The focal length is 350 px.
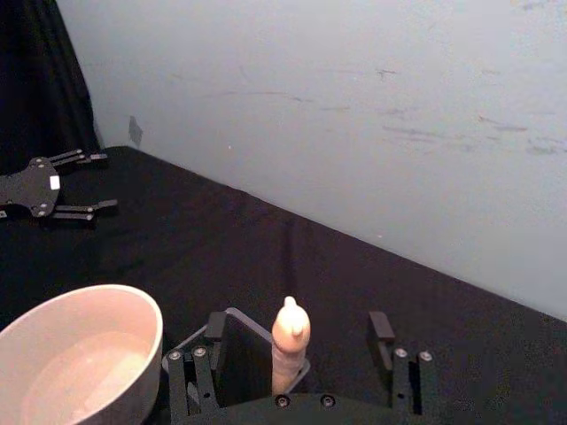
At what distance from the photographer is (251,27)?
462 millimetres

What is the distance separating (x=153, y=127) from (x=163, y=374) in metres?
0.565

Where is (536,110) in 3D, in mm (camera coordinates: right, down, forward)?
(219, -88, 297)

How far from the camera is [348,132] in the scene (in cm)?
43.0

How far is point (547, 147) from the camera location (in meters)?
0.303

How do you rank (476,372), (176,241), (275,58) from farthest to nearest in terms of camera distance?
(176,241) > (275,58) > (476,372)

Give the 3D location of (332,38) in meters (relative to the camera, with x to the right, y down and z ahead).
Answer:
(0.058, -0.198, 0.394)

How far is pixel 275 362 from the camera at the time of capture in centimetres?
16.6

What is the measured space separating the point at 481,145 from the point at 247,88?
12.77 inches

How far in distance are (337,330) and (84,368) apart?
0.770 ft

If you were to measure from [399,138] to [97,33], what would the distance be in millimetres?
688

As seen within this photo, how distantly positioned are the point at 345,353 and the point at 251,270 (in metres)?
0.154

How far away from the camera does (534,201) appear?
326 mm

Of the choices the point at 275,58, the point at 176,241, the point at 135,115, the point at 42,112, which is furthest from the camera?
the point at 42,112

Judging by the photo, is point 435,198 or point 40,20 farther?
point 40,20

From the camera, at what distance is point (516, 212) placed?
340 millimetres

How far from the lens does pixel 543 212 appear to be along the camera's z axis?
326 millimetres

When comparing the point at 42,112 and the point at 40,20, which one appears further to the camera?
the point at 42,112

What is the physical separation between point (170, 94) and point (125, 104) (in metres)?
0.197

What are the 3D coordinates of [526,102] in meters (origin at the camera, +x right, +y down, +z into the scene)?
(0.212, -0.096, 0.300)

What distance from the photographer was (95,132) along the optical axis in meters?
0.954

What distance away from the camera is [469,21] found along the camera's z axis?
11.90 inches

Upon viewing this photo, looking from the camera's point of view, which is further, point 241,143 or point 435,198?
point 241,143
